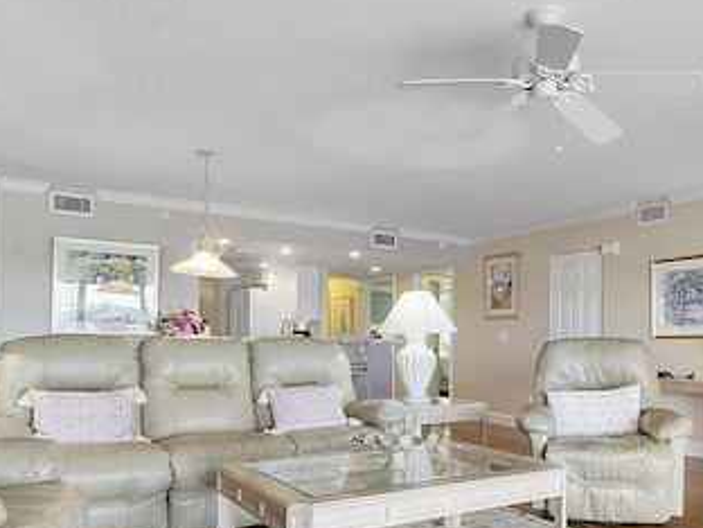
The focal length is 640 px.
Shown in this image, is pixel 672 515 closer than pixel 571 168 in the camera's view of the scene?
Yes

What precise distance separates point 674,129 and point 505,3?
194 cm

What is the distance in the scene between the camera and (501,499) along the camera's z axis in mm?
2440

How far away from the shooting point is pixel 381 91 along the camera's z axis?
11.6ft

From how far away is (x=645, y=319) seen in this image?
5.73 meters

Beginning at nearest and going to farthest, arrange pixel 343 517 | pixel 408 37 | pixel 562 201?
pixel 343 517 → pixel 408 37 → pixel 562 201

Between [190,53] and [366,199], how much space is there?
3.12m

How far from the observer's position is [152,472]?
314cm

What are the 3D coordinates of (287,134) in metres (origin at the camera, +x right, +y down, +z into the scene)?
(-0.38, -0.83, 4.37)

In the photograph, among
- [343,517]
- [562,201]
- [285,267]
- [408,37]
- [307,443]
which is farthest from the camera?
[285,267]

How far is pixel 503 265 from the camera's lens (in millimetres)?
7636

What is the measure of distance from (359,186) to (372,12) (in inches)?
118

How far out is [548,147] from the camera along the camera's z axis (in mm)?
4360

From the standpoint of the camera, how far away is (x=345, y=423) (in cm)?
382

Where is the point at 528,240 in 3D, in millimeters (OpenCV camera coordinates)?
(2111, -277, 7323)

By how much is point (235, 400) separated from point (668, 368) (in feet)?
13.1

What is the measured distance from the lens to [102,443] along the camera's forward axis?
335 cm

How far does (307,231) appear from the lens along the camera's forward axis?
7.18 m

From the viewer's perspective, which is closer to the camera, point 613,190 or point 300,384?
point 300,384

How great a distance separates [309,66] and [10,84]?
1.65 m

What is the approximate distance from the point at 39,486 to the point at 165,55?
6.54ft

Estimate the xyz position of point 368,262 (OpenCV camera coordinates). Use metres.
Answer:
(0.29, 0.00, 8.80)

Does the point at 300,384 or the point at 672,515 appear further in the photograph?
the point at 300,384
